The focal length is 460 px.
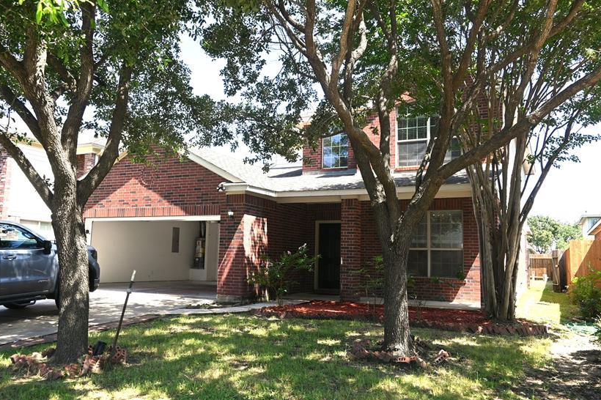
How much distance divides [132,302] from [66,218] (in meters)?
6.68

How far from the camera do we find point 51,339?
7312 millimetres

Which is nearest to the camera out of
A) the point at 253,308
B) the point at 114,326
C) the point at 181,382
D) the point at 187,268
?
the point at 181,382

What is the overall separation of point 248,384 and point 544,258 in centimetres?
2853

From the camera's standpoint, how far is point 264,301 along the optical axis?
12.6 m

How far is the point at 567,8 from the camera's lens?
7598mm

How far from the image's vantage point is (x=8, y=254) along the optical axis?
8.10 metres

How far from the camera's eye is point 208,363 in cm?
601

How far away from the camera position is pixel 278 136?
9.56 metres

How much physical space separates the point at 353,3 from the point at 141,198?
10.5m

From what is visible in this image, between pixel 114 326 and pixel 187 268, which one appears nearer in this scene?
pixel 114 326

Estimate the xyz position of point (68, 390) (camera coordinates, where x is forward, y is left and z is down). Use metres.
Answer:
(4.84, 2.43, 2.00)

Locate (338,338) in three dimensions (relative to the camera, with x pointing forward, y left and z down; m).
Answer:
(7.77, -0.64, 2.32)

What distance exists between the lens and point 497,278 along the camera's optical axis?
31.0 feet

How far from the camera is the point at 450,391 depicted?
5.08 meters

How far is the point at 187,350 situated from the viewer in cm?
670

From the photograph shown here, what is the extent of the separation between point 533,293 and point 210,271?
13.1 m

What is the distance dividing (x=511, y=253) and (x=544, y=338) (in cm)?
168

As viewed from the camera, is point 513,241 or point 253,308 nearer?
point 513,241

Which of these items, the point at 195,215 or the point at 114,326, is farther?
the point at 195,215

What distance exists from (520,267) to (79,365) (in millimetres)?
16425

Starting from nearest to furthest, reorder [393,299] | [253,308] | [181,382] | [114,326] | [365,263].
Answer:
[181,382], [393,299], [114,326], [253,308], [365,263]

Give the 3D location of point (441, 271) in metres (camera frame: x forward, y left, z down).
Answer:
(12.39, -3.77, 1.91)
